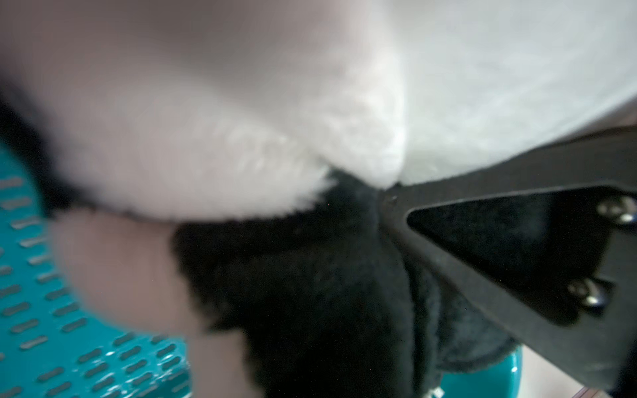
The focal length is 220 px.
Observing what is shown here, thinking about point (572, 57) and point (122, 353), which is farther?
point (122, 353)

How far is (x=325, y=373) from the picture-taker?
61 millimetres

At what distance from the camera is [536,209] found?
0.067m

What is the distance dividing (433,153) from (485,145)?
0.012 metres

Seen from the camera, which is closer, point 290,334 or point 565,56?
point 565,56

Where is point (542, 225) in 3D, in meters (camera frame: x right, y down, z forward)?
(0.068, 0.008, 0.068)

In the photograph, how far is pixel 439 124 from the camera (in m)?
0.058

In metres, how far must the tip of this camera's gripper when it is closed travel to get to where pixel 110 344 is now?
0.151

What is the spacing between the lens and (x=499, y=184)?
62 millimetres

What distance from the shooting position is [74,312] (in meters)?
0.136

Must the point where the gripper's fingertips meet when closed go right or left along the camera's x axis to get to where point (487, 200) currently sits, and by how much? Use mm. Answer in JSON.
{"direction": "right", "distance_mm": 54}

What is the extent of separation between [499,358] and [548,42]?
11.2cm

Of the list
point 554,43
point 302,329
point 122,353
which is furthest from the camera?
point 122,353

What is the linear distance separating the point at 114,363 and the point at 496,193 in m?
0.229

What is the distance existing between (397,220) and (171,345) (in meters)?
0.179

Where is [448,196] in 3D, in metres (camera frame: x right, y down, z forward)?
(0.042, 0.000, 0.071)

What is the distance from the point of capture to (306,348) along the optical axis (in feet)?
0.216

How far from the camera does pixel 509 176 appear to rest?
6.1 cm

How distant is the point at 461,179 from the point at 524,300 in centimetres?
3.7

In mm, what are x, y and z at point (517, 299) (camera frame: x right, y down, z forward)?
(58, 29, 65)

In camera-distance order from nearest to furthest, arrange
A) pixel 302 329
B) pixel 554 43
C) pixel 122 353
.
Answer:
pixel 554 43
pixel 302 329
pixel 122 353

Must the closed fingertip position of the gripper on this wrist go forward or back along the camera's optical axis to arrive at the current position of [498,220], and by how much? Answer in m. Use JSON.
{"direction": "back", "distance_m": 0.024}

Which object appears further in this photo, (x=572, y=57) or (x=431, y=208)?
(x=431, y=208)

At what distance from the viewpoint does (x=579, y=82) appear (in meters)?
0.047

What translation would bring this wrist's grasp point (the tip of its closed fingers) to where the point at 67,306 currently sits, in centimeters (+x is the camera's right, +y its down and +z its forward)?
(-15.2, 1.2, 3.9)

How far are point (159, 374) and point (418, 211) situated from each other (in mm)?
203

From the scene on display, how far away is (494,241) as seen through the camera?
0.243 ft
